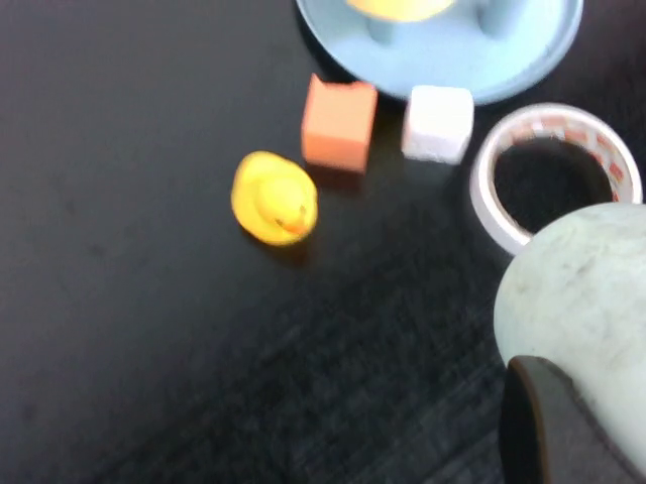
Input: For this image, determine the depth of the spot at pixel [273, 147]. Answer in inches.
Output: 14.6 inches.
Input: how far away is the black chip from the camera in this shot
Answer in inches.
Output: I can't tell, because I don't see any black chip.
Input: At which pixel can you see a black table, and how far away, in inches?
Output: [131, 303], 13.1 inches
